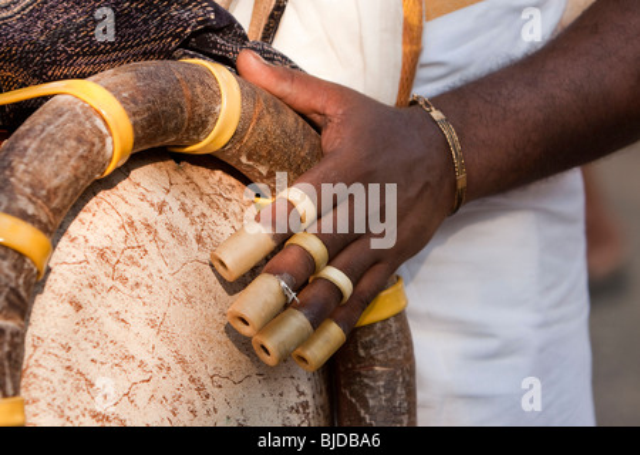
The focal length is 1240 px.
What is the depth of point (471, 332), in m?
0.999
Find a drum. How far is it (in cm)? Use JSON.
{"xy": [152, 313], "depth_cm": 69.4}
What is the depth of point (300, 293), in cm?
74.5
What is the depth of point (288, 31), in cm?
85.0
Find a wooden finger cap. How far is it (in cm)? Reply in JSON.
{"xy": [256, 304], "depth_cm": 70.4}
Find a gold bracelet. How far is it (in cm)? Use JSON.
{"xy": [452, 147], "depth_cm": 85.5}
